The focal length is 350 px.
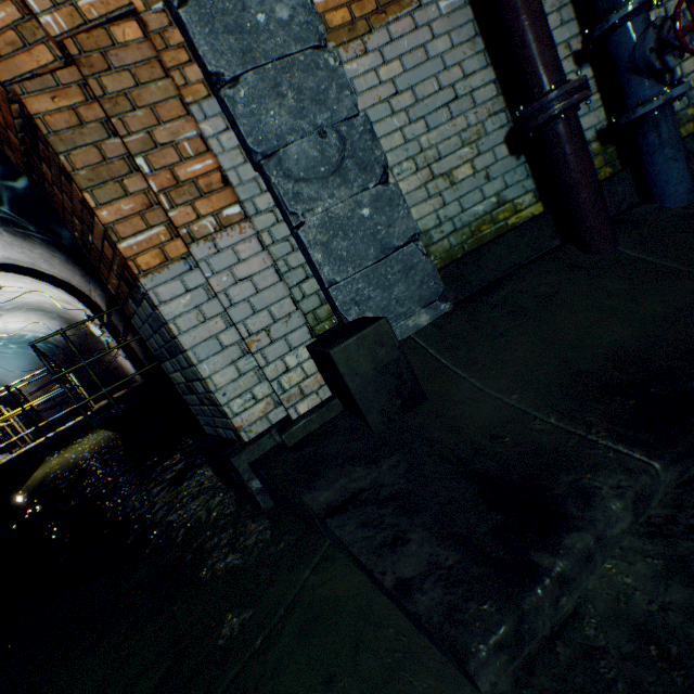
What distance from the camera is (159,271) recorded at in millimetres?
1887

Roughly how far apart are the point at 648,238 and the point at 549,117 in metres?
0.94

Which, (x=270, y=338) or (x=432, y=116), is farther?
(x=432, y=116)

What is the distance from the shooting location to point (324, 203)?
76.0 inches

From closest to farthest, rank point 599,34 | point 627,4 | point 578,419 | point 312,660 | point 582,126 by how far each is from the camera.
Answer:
point 312,660 < point 578,419 < point 627,4 < point 599,34 < point 582,126

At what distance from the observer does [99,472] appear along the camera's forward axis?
6.43 m

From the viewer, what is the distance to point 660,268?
187cm

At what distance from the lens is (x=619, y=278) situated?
1.93m

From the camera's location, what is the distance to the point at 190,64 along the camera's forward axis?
186 cm

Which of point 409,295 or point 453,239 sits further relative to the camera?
point 453,239

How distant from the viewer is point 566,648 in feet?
2.71

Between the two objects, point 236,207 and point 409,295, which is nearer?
point 236,207

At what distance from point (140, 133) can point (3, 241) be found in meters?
6.97

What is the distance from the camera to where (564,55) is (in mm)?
2240

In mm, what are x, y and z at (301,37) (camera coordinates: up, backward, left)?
(1627, -1823, 236)

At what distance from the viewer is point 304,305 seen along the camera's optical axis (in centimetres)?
213

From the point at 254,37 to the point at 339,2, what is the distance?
67 centimetres

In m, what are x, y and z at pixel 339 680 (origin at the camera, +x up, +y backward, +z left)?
(-1.01, -1.05, 0.02)

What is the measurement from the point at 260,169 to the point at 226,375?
117cm

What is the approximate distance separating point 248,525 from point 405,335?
1.45m

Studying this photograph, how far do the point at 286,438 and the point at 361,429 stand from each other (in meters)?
0.45

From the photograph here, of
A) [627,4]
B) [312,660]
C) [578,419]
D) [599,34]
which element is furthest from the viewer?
[599,34]

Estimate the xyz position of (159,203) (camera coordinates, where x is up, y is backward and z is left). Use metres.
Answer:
(0.77, -1.85, 1.00)
